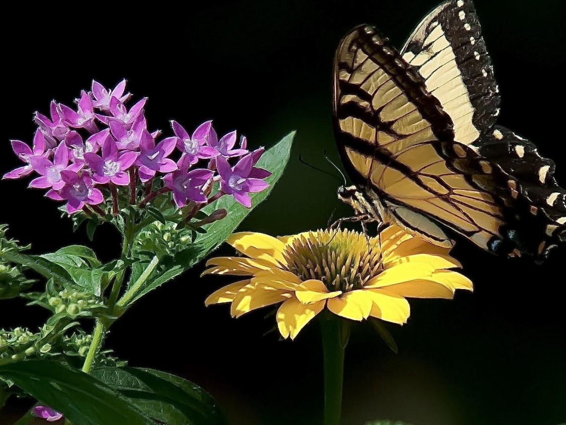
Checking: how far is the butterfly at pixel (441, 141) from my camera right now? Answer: The butterfly at pixel (441, 141) sits about 15.7 inches away.
